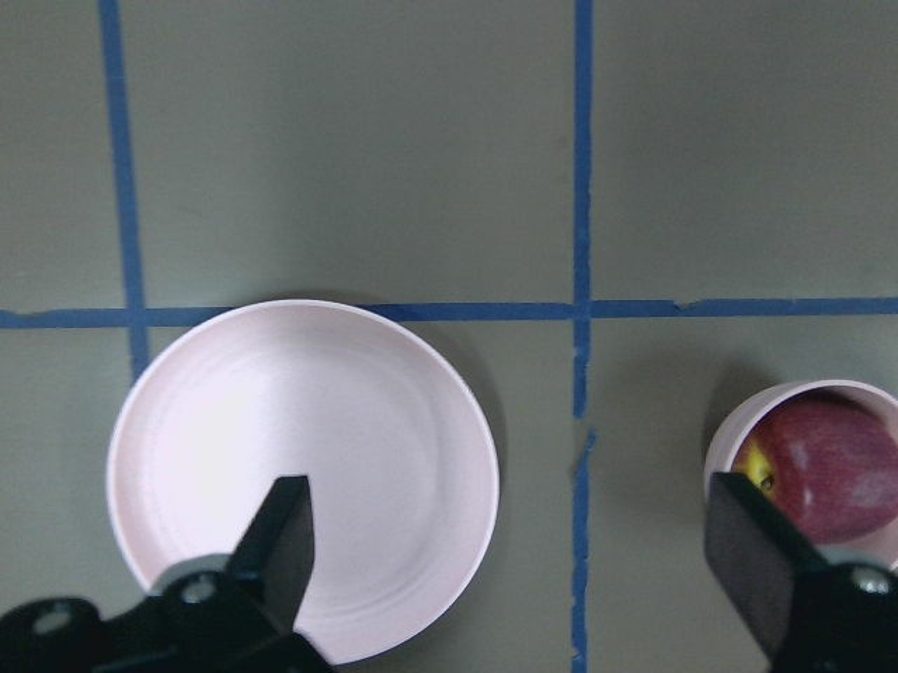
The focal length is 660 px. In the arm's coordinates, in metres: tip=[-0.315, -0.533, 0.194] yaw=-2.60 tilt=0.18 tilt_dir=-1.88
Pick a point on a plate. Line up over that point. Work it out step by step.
Plate: pixel (326, 391)
Spot straight below the gripper: (445, 379)
Gap right in the picture ≈ -0.060 m
Gap up in the picture ≈ -0.005 m
Picture right, in the arm's axes = (cos(yaw), sin(yaw)) = (cos(-2.60), sin(-2.60)) = (-0.857, -0.516)
Picture up, in the arm's axes = (-sin(yaw), cos(yaw)) = (0.516, -0.857)
Move = gap right × picture right + gap up × picture up = -0.060 × (-0.857, -0.516) + (-0.005) × (0.516, -0.857) = (0.049, 0.035) m
New position = tip + move = (-0.315, -0.533) + (0.049, 0.035) = (-0.266, -0.498) m
Length of the move = √(0.049² + 0.035²) = 0.060 m
Lined up to begin with (within 0.02 m)? 0.060 ≥ 0.02, so no
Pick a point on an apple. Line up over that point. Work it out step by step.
Apple: pixel (821, 456)
Spot straight below the gripper: (445, 379)
Gap right in the picture ≈ 0.176 m
Gap up in the picture ≈ -0.036 m
Picture right, in the arm's axes = (cos(yaw), sin(yaw)) = (cos(-2.60), sin(-2.60)) = (-0.857, -0.516)
Picture up, in the arm's axes = (-sin(yaw), cos(yaw)) = (0.516, -0.857)
Move = gap right × picture right + gap up × picture up = 0.176 × (-0.857, -0.516) + (-0.036) × (0.516, -0.857) = (-0.169, -0.060) m
New position = tip + move = (-0.315, -0.533) + (-0.169, -0.060) = (-0.484, -0.593) m
Length of the move = √((-0.169)² + (-0.060)²) = 0.179 m
Lined up to begin with (within 0.02 m)? 0.179 ≥ 0.02, so no
